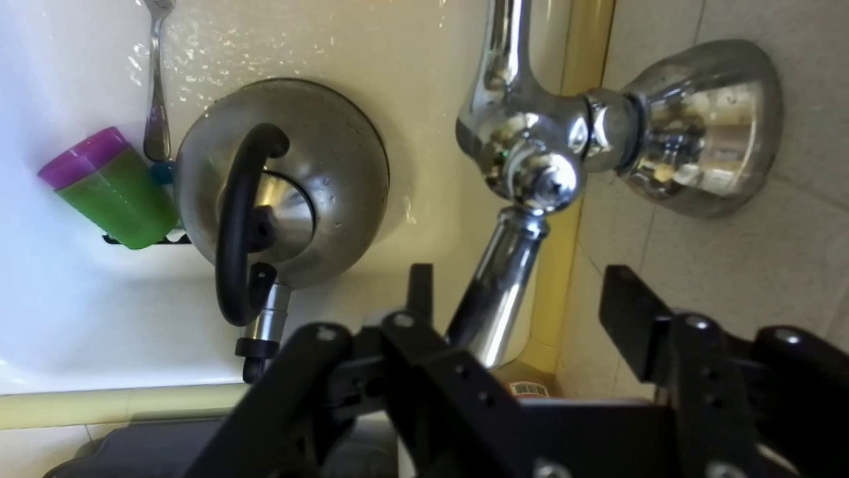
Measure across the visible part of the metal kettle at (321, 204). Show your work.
Physical size ≈ 17.7 cm
Edge pixels: (201, 253), (389, 178)
Size in the image = sqrt((389 - 201)^2 + (253 - 178)^2) = 202 px
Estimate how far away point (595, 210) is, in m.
0.33
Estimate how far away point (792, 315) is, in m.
0.17
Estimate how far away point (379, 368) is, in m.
0.12
